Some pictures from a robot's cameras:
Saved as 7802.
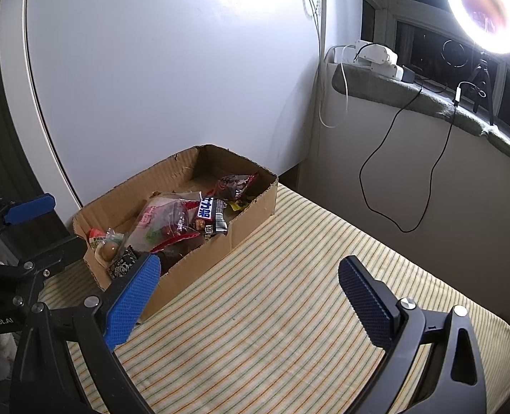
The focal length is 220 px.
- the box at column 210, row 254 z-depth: 0.235m
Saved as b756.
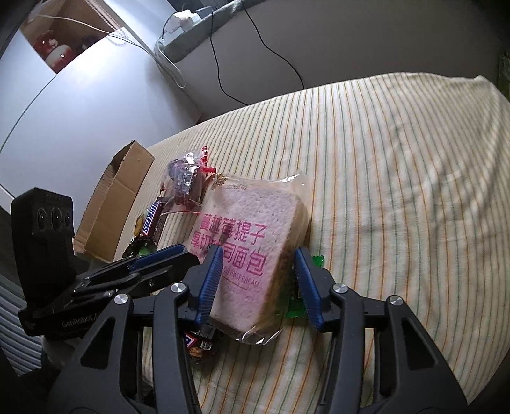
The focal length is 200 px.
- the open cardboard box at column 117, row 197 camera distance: 0.295m
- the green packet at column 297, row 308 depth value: 0.112m
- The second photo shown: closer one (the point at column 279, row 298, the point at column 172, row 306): the point at column 172, row 306
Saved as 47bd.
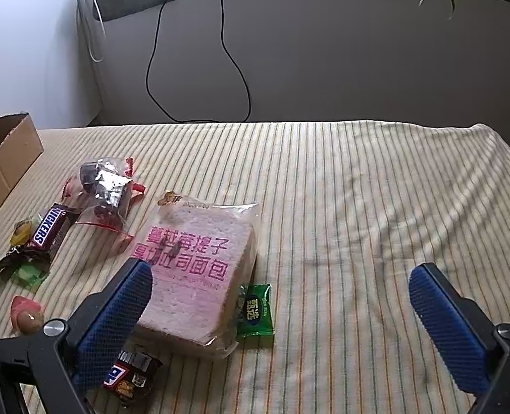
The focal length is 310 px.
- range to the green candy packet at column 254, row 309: 0.202m
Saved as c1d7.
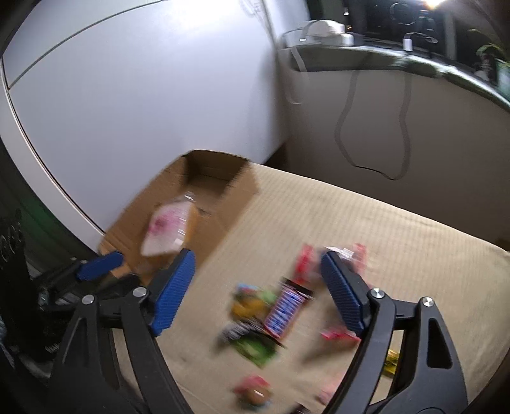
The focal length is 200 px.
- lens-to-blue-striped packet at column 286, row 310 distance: 0.179m
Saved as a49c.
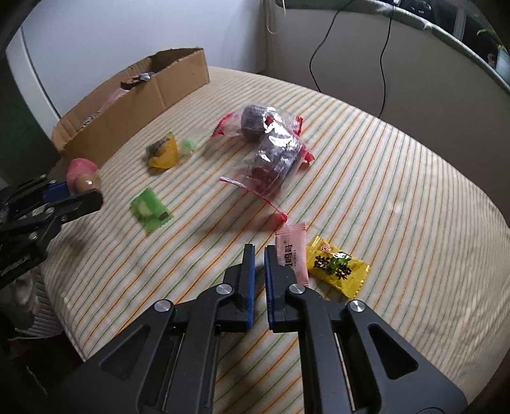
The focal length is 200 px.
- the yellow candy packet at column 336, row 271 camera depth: 0.114m
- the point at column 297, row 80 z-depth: 0.520m
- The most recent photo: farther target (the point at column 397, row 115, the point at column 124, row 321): the point at column 397, row 115
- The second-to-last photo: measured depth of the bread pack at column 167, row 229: 0.261m
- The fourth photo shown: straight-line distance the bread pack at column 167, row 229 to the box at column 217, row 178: 0.151m
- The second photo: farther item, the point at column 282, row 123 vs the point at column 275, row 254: the point at column 282, row 123
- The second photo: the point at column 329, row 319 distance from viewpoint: 0.061m
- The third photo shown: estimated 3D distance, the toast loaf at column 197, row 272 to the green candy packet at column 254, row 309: 0.046m
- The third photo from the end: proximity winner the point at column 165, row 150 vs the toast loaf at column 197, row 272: the toast loaf at column 197, row 272
